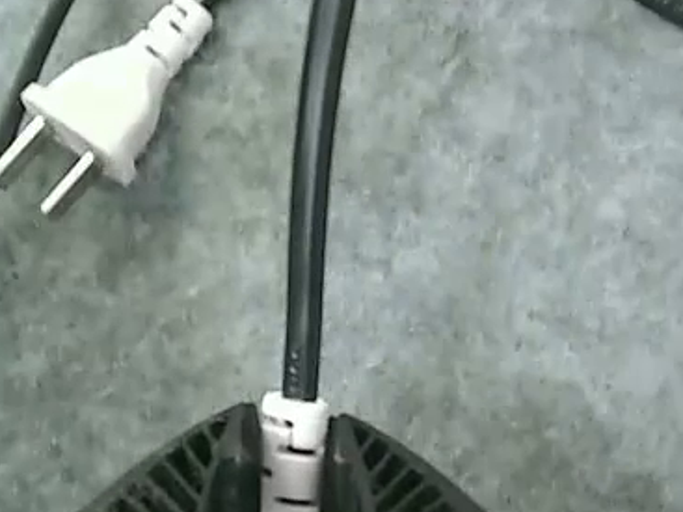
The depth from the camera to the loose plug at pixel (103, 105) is 172 mm.
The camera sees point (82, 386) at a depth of 173 mm.
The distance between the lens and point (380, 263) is 171 mm.
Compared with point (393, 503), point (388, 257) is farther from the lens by 60 mm.
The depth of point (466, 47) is 179 mm.
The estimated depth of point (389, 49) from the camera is 181 mm.
